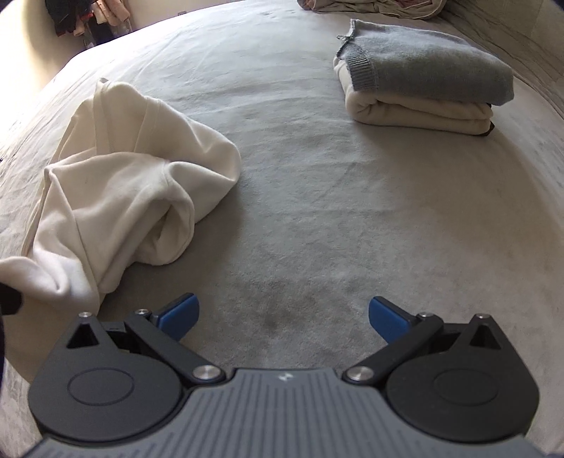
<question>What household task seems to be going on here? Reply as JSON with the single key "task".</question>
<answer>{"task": "folding laundry"}</answer>
<question>4 inches: is the point at (275,224) farther than that from the camera?</question>
<answer>Yes.</answer>
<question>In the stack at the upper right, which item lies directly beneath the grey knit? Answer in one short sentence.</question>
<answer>A folded cream-coloured cloth lies directly beneath the grey knit.</answer>
<question>How far away does the point at (409,284) sit from the point where this was shot?</question>
<answer>7.0 inches.</answer>
<question>Of the cream garment seen at (419,112) and the point at (273,232), which has the smaller depth?</question>
<answer>The point at (273,232).</answer>
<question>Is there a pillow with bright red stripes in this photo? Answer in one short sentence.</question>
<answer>No, there is no pillow with bright red stripes in the photo.</answer>
<question>How far off is the grey knit seen at (429,63) from whoever took this picture?</question>
<answer>7.4 inches.</answer>
